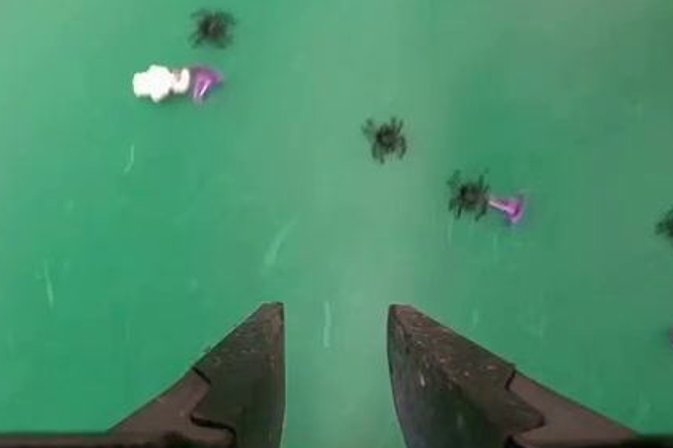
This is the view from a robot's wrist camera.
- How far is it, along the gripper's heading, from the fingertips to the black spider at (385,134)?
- 26.1cm or so.
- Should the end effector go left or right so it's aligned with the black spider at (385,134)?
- I'd say right.
